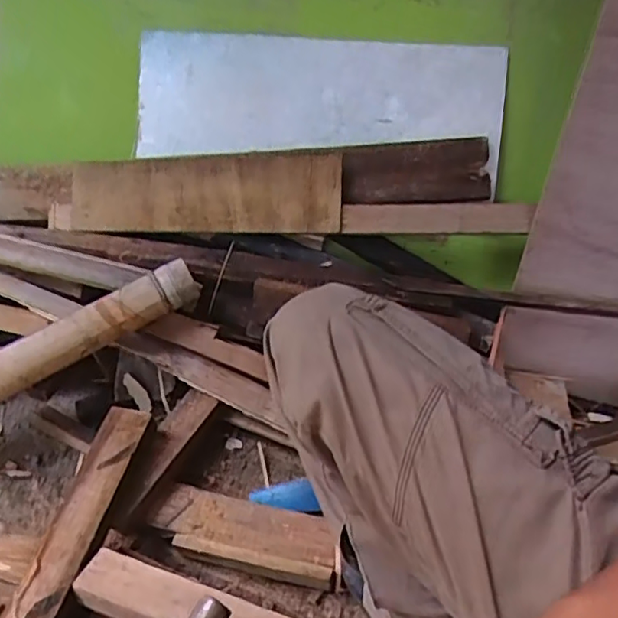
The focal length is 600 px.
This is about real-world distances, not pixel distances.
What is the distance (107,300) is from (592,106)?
2.395 ft

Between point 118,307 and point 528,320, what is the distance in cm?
61.0

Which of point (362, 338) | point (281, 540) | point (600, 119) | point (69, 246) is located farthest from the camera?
point (69, 246)

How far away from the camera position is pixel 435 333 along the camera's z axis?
18.65 inches

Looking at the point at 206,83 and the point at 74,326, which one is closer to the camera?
the point at 74,326

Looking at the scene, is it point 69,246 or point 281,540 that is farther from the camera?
point 69,246

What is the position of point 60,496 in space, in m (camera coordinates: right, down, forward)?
(-0.351, 0.265, 0.847)

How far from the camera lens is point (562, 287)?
90.9 centimetres

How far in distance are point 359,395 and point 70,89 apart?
0.960 m

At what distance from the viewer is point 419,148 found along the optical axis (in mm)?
932

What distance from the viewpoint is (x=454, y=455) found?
41.9cm

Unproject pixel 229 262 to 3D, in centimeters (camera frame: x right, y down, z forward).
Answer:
(-12.1, -7.1, 91.9)

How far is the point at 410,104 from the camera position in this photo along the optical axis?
968mm

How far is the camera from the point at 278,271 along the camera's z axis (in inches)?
35.88

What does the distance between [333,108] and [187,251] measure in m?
0.329

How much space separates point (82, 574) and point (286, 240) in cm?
53.7

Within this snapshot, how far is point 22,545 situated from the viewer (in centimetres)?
77.8

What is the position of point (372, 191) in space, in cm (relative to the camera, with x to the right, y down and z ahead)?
(9.9, -18.3, 93.7)

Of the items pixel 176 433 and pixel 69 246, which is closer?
pixel 176 433

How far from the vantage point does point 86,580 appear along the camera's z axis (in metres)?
0.671

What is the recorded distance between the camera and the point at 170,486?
2.630 feet

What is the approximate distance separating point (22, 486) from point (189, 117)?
618 mm

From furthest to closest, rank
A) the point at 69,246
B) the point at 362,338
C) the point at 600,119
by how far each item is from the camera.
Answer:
1. the point at 69,246
2. the point at 600,119
3. the point at 362,338
